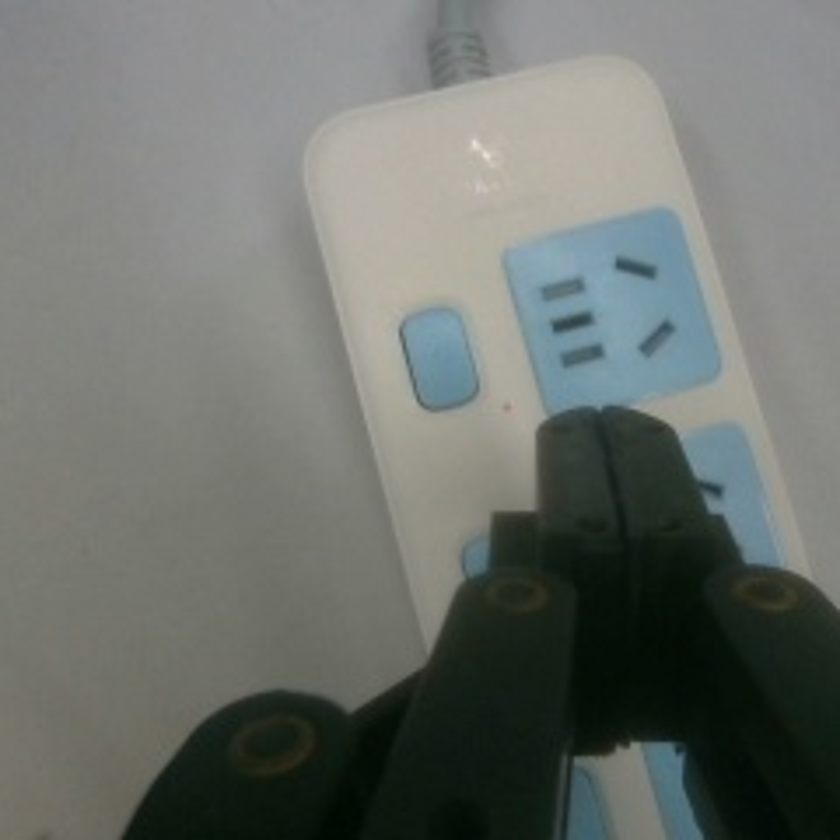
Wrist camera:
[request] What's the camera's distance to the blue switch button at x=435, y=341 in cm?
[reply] 13.7 centimeters
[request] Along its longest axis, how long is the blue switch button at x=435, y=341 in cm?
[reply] 1.8 centimeters
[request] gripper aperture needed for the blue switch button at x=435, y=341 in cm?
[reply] 1.1 centimeters
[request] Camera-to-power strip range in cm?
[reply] 14.0 centimeters
